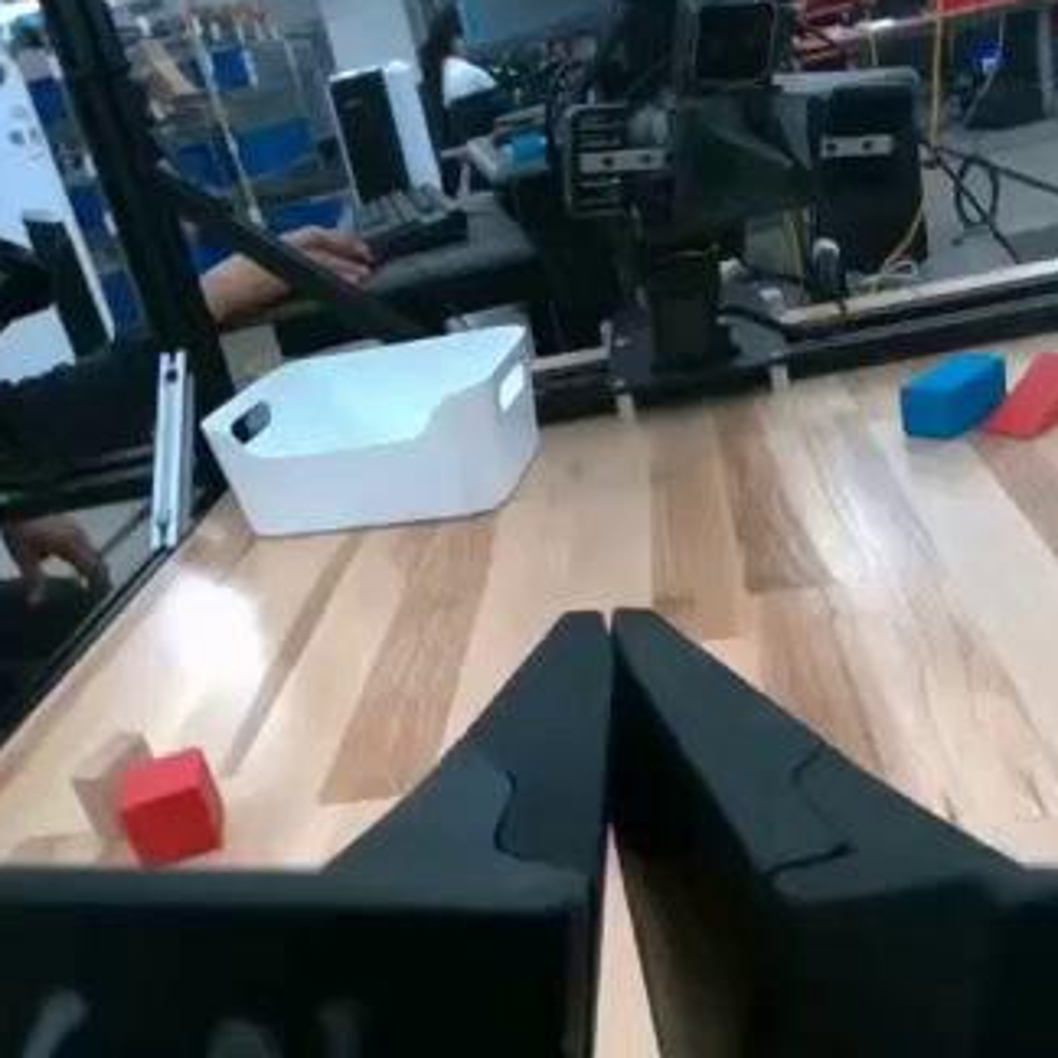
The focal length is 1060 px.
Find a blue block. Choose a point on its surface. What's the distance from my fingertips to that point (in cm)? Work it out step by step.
Where the fingertips would meet: at (611, 659), depth ≈ 10.9 cm
Blue block: at (955, 393), depth ≈ 57.9 cm
Ahead = object depth − fingertip depth = 57.9 − 10.9 = 47.0 cm
Right of the fingertips ≈ 23.4 cm
Down from the fingertips ≈ -6.5 cm
Distance = √(ahead² + right² + down²) = √(47.0² + 23.4² + (-6.5)²) = 52.9 cm
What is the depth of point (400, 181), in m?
1.95
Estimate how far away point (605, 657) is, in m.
0.09
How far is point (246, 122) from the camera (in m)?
3.97
